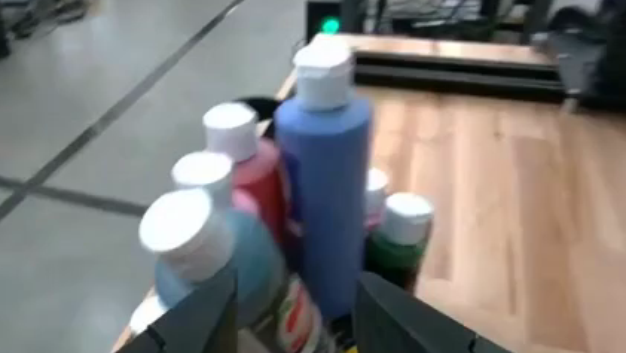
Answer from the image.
How far is the spot at pixel [98, 112] from me, looking through this camera? -> Seen from the camera, the spot at pixel [98, 112] lies at a depth of 8 feet.
Depth-wise, the spot at pixel [424, 341] or the spot at pixel [476, 32]: which comes first? -> Of the spot at pixel [424, 341] and the spot at pixel [476, 32], the lower depth value goes to the spot at pixel [424, 341].
The spot at pixel [149, 3] — depth? -> The z-distance from the camera to the spot at pixel [149, 3] is 13 feet.
What's the straight distance from the spot at pixel [424, 341] over to the spot at pixel [188, 136]? -> The straight-line distance between the spot at pixel [424, 341] and the spot at pixel [188, 136] is 7 feet.
How far away does the spot at pixel [188, 136] sit from the point where this was shot? -> From the viewpoint of this photo, the spot at pixel [188, 136] is 7 feet away.
Is the spot at pixel [79, 343] nearer to the camera than the spot at pixel [217, 352], or the other way round? -> Of the spot at pixel [217, 352] and the spot at pixel [79, 343], the camera is closer to the spot at pixel [217, 352].
